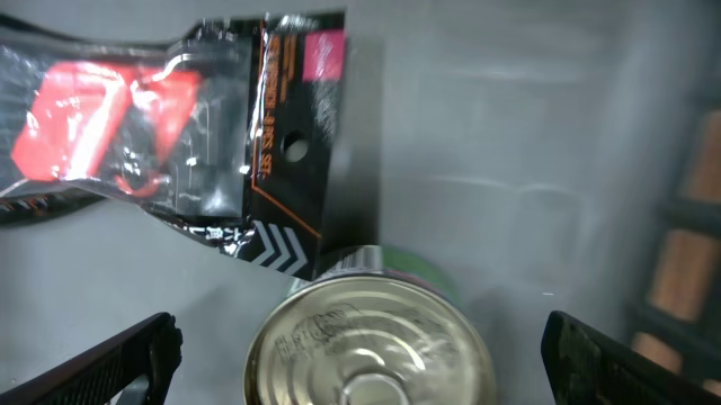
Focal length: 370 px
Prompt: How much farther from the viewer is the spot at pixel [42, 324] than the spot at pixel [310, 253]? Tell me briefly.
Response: 36 mm more distance.

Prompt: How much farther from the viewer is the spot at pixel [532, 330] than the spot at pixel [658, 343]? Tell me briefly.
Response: 33 mm more distance.

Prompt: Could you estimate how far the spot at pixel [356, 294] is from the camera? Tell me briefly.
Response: The camera is 110 mm from the spot at pixel [356, 294].

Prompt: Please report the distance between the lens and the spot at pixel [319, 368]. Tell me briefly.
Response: I'd estimate 116 mm.

